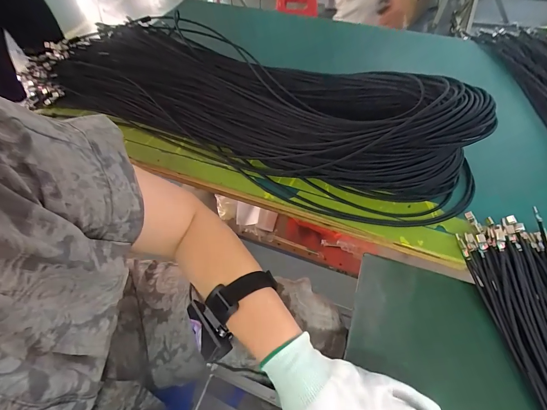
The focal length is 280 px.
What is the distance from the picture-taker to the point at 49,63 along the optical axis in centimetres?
53.5

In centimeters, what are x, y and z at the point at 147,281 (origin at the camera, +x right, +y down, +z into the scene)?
(-20.1, 12.2, 45.5)

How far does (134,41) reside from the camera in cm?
58.8

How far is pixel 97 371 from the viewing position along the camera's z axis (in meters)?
0.259

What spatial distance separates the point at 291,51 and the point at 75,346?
41.62 inches

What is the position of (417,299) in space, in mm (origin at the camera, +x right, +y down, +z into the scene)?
(176, 116, 349)

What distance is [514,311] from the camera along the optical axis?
1.092 feet

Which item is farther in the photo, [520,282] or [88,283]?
[520,282]

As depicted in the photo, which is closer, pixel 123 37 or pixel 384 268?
pixel 384 268

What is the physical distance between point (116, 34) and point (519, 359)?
0.856m

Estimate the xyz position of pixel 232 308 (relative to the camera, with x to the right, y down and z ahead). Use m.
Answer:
(-0.044, 0.111, 0.305)

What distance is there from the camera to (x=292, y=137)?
0.423m

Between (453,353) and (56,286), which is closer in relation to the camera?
(56,286)

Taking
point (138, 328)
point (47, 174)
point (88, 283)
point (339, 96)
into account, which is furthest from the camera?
point (339, 96)

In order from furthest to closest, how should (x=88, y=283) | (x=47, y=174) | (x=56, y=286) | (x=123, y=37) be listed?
(x=123, y=37) > (x=88, y=283) > (x=56, y=286) > (x=47, y=174)

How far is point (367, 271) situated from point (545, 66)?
0.601 metres

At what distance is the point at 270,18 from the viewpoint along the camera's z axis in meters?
0.857

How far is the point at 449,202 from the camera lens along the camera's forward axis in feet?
1.342

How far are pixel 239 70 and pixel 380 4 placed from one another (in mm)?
781

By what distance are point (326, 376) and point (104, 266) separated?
228mm

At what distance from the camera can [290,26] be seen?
34.88 inches

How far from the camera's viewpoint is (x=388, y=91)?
431 mm

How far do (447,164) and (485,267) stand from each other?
0.141 meters
